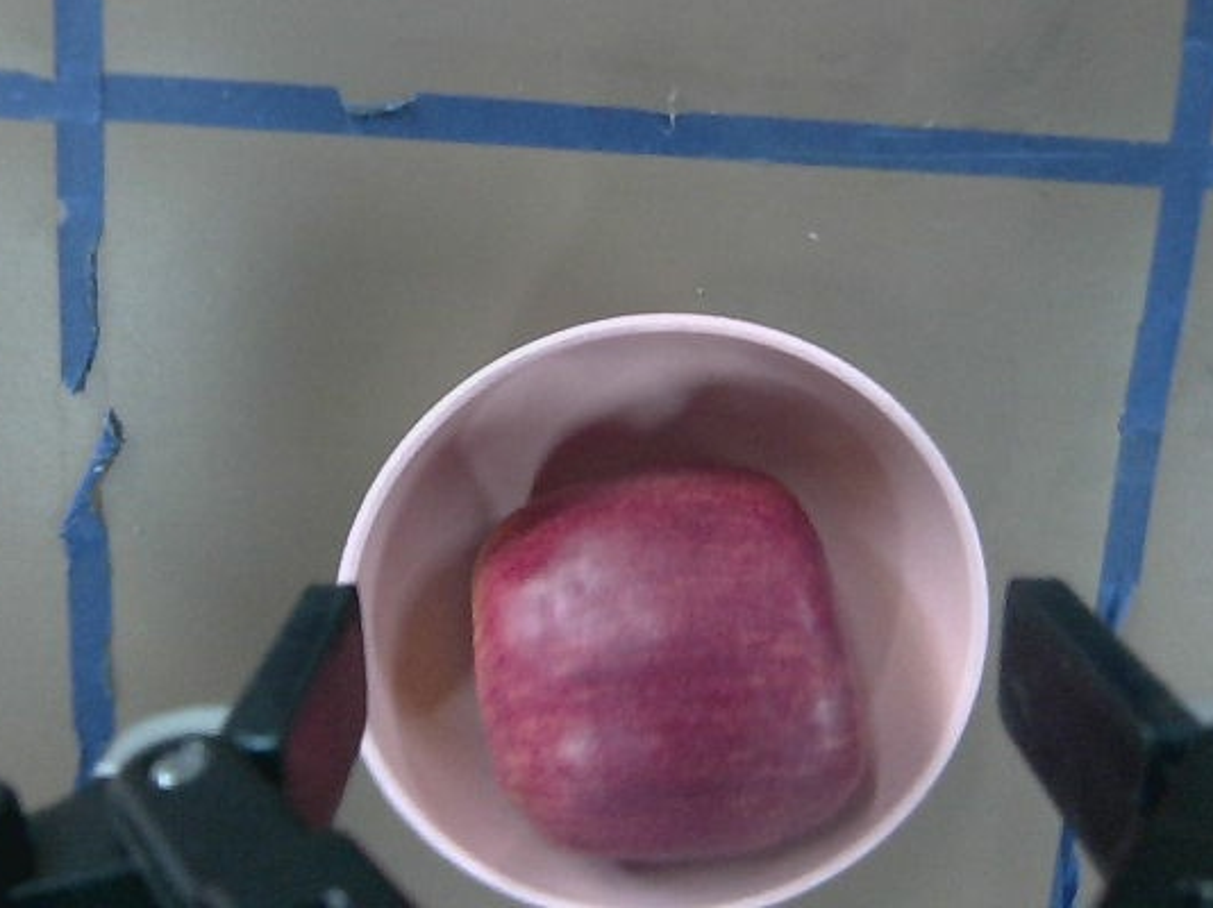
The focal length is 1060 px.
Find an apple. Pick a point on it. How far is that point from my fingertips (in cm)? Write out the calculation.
Where the fingertips would meet: pixel (678, 617), depth ≈ 15.9 cm
Apple: pixel (666, 686), depth ≈ 18.7 cm
Ahead = object depth − fingertip depth = 18.7 − 15.9 = 2.8 cm
Right of the fingertips ≈ 0.0 cm
Down from the fingertips ≈ 1.9 cm
Distance = √(ahead² + right² + down²) = √(2.8² + 0.0² + 1.9²) = 3.4 cm
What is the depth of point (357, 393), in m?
0.237
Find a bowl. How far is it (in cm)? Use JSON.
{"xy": [616, 396], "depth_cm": 22.8}
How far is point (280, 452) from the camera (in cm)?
23.8
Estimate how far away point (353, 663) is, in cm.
14.0
